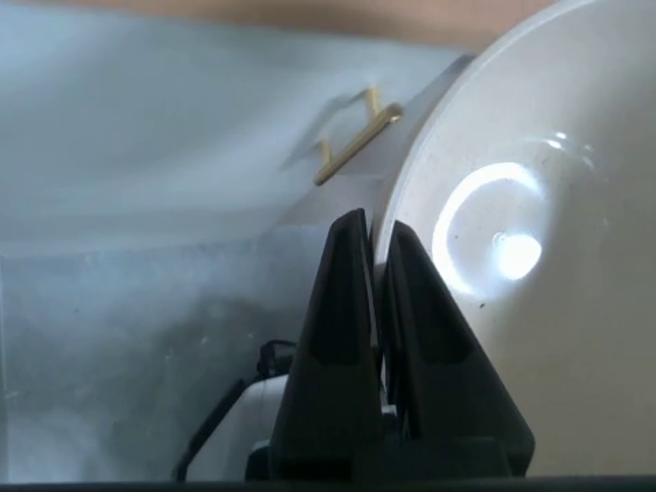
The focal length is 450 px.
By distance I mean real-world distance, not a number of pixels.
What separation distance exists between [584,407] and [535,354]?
0.087 feet

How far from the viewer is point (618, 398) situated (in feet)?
0.564

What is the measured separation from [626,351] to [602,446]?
4.0 cm

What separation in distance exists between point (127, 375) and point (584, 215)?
0.830 m

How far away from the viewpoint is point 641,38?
138 millimetres

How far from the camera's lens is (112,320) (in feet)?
2.690

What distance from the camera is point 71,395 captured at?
0.781 metres

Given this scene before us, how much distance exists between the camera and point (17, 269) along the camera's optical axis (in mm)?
776

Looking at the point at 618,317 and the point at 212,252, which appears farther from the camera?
the point at 212,252

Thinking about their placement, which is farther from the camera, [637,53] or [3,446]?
[3,446]

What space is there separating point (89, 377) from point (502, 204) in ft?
2.719

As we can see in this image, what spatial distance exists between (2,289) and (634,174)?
906mm

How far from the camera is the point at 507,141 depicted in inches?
6.61

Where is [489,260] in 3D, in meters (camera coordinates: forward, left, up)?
(0.185, -0.068, -0.006)

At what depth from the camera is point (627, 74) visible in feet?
0.494

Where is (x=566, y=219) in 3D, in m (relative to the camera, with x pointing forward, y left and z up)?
(0.185, -0.101, 0.011)

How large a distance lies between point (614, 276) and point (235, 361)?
800mm

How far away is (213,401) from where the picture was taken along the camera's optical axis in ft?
2.838

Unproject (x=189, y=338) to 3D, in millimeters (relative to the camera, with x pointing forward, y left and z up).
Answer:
(865, 268, -179)

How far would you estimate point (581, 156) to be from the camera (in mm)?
175
